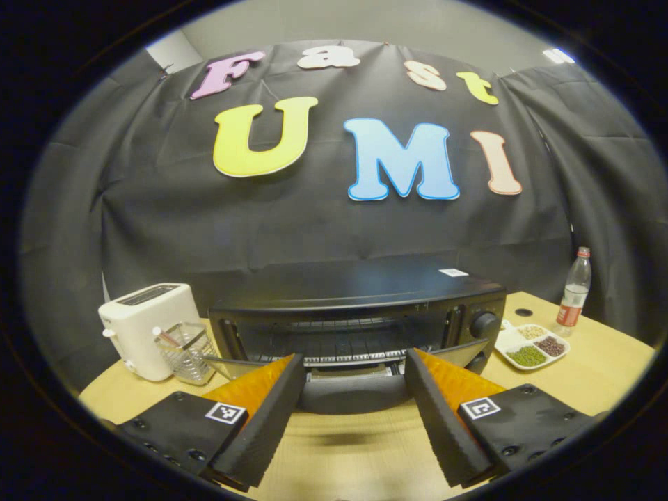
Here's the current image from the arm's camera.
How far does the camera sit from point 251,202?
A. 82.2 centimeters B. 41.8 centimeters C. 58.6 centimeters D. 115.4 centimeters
C
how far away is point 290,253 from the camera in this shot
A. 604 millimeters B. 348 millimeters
A
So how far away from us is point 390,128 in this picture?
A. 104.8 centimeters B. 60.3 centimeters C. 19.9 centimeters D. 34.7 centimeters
B
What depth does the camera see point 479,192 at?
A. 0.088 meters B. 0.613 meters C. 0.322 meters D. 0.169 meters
B
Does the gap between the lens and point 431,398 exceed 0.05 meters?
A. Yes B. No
A
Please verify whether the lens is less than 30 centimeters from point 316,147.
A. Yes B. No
B
